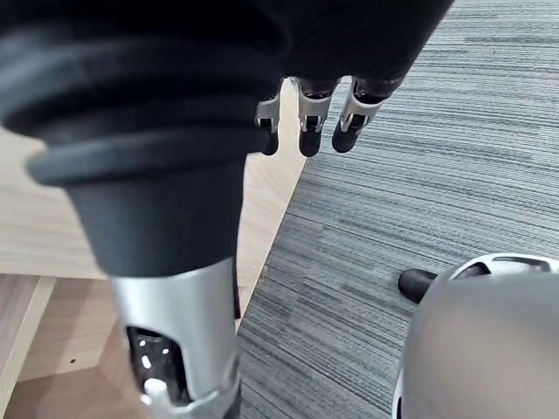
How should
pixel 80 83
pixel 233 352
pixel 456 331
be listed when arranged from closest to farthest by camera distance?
pixel 80 83 → pixel 233 352 → pixel 456 331

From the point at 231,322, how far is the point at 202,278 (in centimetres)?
1.5

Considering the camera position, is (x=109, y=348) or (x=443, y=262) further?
(x=109, y=348)

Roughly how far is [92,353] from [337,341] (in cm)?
64.8

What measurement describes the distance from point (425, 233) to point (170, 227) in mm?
598

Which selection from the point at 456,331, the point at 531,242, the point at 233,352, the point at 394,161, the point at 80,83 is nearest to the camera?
the point at 80,83

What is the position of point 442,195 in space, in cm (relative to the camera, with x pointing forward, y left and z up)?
(54.4, -35.4, 5.0)

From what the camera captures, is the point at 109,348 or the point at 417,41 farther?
the point at 109,348

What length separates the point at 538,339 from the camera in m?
0.126

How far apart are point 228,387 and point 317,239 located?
23.25 inches

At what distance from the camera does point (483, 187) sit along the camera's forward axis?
0.515m

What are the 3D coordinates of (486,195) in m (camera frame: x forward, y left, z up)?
(0.508, -0.419, 0.047)

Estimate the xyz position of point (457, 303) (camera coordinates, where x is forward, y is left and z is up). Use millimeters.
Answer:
(177, -125, -57)

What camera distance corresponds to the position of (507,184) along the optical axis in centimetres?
49.7

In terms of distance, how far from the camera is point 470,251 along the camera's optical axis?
49.8 centimetres

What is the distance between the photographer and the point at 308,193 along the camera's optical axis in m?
0.683

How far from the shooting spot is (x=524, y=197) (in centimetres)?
48.0

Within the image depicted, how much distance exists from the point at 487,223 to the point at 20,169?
688 millimetres

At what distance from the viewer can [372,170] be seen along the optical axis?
2.049ft

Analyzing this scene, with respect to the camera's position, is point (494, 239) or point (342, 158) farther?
point (342, 158)

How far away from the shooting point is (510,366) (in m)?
0.124

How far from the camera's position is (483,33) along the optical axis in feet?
1.913

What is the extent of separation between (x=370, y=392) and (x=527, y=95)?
0.672m
